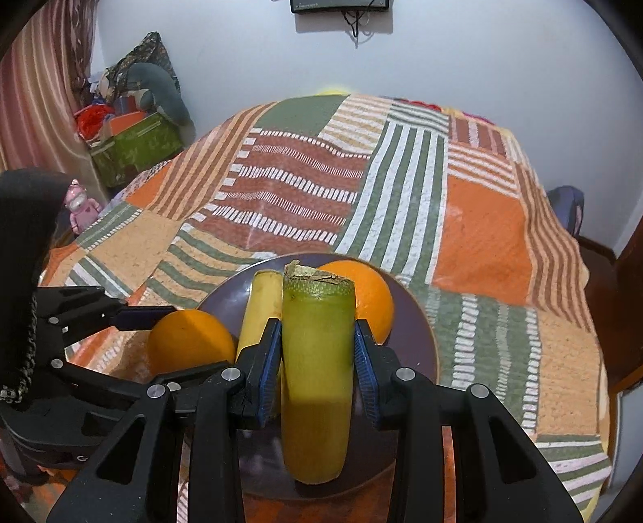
Q: Checking: how far is point <201, 403> from my camera right now?
a) 6.0 cm
b) 12.7 cm
c) 2.9 cm
d) 1.4 cm
A: a
Q: What's the length of the vector from point <227, 109> to point <329, 323>?
a) 50.4 cm
b) 140.6 cm
c) 30.2 cm
d) 84.2 cm
A: b
Q: What depth does the camera see point <329, 323> at?
a) 18.7 cm
b) 9.8 cm
c) 5.1 cm
A: b
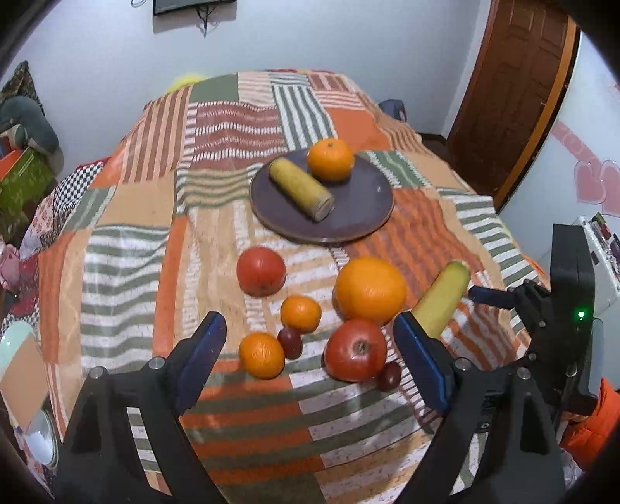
Q: Checking: how far is point <329, 140> from my camera right now?
a) 20.5 cm
b) 30.9 cm
A: b
Q: What's the length of the vector from point <381, 270> to point <240, 406>?
a) 8.6 cm
b) 15.7 cm
A: b
Q: What depth does the camera see point <446, 128> at?
a) 178.2 cm
b) 113.4 cm
A: a
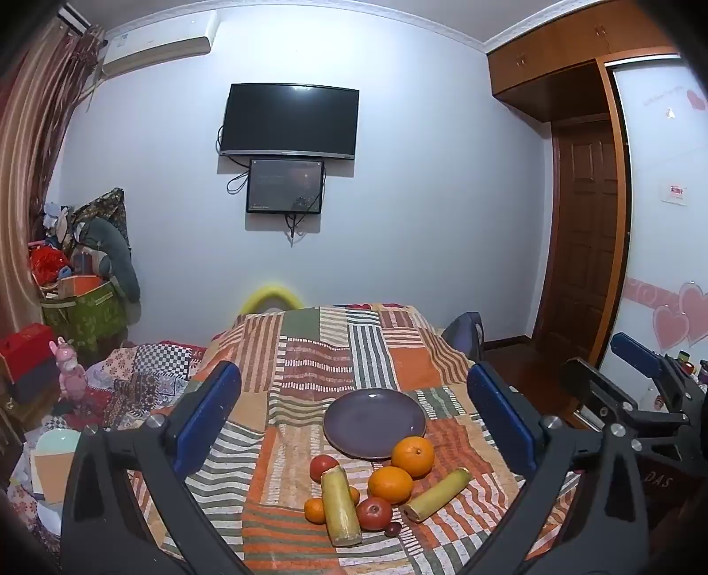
Q: Checking: how far is point <338, 92> from my camera right now?
a) 194.6 cm
b) 122.1 cm
A: b
Q: What's the length of the vector from point <392, 217> to point <182, 264>?
a) 123.3 cm
b) 63.0 cm
A: a
Q: What depth does the camera see point <150, 297> at?
a) 128.0 cm
b) 275.6 cm
A: a
